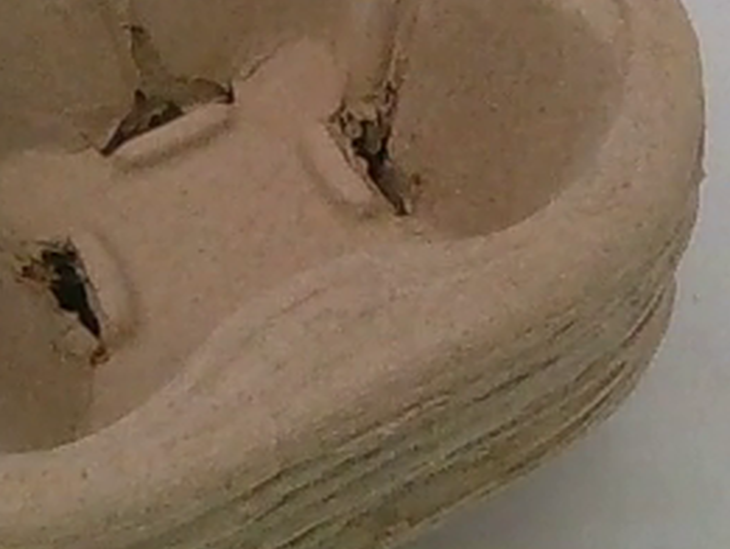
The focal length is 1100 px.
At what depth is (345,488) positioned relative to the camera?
102 mm

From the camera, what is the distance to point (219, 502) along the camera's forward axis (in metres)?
0.094

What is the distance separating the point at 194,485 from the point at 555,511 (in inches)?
3.40

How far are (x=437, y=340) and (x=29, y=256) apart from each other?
74mm

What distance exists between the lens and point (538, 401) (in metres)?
0.107

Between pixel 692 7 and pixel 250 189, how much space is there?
0.362 ft

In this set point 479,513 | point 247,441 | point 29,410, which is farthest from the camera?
point 479,513

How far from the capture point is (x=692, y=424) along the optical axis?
0.171m

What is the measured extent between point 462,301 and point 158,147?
7.5 cm

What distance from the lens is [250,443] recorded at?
0.092 metres

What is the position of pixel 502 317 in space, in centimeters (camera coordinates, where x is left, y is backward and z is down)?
(-1.2, -9.6, 0.4)

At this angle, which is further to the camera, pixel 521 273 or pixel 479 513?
pixel 479 513

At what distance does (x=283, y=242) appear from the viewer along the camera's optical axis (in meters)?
0.151

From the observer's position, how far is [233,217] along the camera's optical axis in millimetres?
154

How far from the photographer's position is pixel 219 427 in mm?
93

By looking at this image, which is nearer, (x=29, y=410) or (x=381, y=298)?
(x=381, y=298)

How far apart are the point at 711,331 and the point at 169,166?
0.090 metres

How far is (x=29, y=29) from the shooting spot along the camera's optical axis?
5.64 inches

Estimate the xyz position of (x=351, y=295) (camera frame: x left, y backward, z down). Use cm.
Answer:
(0.1, -9.9, 0.2)

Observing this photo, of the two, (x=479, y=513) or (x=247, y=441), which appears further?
(x=479, y=513)

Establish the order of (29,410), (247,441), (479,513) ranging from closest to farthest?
1. (247,441)
2. (29,410)
3. (479,513)

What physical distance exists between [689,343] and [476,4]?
7.8 cm

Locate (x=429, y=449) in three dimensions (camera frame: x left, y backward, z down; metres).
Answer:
(-0.006, -0.104, 0.016)
